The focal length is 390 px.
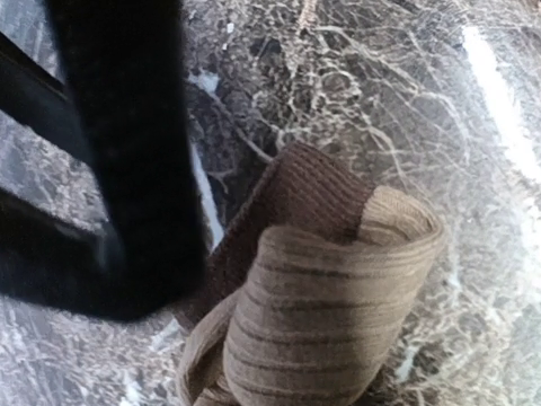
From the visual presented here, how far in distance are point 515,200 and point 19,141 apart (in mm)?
197

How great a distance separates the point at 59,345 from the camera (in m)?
0.14

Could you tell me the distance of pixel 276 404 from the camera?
0.07 metres

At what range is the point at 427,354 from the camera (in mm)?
91

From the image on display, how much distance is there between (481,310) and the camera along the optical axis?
8.6 centimetres

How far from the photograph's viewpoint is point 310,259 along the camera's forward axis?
6.6cm

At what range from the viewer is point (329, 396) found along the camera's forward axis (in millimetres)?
67

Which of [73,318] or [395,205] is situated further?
[73,318]

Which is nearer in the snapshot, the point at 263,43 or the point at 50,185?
the point at 263,43

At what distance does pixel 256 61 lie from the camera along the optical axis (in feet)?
0.36

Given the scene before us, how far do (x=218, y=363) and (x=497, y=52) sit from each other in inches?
4.24

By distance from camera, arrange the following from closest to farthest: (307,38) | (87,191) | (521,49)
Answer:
1. (521,49)
2. (307,38)
3. (87,191)

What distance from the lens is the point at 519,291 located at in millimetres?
82

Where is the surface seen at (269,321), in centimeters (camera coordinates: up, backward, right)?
(-2.1, -6.6, 0.0)

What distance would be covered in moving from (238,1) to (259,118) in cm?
4.1

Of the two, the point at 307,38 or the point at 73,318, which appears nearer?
the point at 307,38

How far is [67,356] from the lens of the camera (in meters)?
0.14

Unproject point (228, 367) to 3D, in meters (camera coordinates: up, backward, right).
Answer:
(-0.032, -0.071, -0.008)

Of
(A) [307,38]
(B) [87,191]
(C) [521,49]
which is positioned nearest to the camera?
(C) [521,49]

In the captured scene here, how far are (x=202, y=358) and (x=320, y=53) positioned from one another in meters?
0.09

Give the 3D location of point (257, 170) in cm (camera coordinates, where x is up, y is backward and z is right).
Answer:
(0.9, -10.9, -0.4)

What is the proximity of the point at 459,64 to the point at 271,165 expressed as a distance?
0.06 metres

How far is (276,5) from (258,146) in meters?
0.04
